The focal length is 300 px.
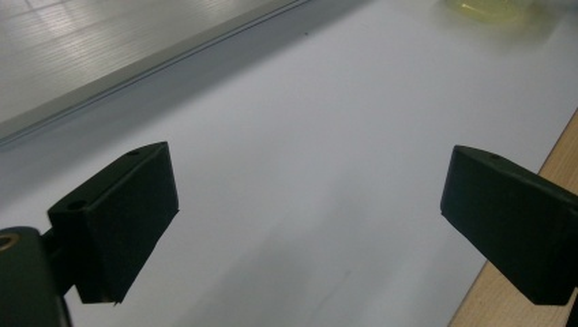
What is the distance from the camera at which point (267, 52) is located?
9.51 inches

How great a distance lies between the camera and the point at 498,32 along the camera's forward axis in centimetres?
27.6

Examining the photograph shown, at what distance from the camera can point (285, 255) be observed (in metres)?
0.141

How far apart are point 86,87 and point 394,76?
0.714 ft

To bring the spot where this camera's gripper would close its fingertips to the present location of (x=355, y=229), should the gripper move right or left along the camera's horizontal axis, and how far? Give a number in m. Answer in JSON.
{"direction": "right", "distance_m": 0.024}

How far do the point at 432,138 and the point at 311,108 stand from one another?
0.082 m

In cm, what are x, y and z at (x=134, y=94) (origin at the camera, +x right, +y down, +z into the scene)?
(-10.7, -4.8, 20.5)

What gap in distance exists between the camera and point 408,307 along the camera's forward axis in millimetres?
129

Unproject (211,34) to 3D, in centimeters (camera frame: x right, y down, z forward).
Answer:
(-6.1, -10.3, 23.6)

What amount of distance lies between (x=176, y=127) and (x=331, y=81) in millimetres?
117

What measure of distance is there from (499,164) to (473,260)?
0.286ft

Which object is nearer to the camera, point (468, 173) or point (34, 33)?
point (468, 173)

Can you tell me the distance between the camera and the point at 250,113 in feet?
0.653

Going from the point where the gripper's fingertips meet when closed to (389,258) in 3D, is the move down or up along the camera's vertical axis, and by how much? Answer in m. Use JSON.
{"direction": "down", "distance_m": 0.040}

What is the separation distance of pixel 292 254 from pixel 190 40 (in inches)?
7.02

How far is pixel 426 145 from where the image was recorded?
7.41 inches

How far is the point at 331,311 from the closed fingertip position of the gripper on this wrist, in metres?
0.060

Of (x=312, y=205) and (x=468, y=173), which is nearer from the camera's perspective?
(x=468, y=173)

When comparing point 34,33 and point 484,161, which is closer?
point 484,161

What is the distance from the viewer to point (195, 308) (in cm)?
12.6

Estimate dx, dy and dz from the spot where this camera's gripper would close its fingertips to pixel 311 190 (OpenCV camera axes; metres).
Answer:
(0.003, 0.008, 0.052)

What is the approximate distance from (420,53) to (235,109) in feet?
0.545

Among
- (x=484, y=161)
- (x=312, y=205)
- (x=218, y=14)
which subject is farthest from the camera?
(x=218, y=14)

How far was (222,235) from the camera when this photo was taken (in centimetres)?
14.6

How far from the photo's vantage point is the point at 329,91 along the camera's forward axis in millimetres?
215

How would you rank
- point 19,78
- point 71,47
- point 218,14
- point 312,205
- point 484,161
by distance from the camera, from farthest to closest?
1. point 218,14
2. point 71,47
3. point 19,78
4. point 312,205
5. point 484,161

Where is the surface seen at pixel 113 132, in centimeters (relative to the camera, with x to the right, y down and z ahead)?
(-10.9, -1.9, 18.4)
